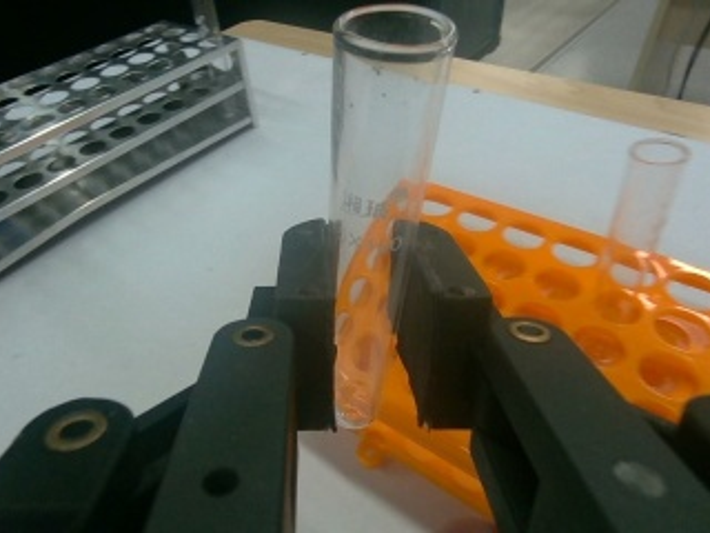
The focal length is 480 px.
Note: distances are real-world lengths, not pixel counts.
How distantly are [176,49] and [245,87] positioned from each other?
0.057 meters

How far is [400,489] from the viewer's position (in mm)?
193

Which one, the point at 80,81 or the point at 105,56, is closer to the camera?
the point at 80,81

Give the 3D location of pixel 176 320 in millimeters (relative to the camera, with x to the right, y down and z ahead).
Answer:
(-99, 30, 261)

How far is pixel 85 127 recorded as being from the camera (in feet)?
1.057

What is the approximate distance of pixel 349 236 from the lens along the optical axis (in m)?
0.080

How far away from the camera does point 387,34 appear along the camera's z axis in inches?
2.68

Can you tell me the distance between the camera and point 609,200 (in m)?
0.311

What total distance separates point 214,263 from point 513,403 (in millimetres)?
251

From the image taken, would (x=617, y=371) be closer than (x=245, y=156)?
Yes

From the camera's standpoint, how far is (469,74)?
499 millimetres

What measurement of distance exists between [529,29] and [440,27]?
2.681 meters

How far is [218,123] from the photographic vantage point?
0.378 m

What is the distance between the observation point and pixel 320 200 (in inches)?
12.99

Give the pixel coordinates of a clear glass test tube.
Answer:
(380, 212)

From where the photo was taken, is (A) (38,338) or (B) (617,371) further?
(A) (38,338)

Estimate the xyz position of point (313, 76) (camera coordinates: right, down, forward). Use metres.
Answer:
(-0.041, -0.187, 0.473)

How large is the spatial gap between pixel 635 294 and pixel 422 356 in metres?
0.144
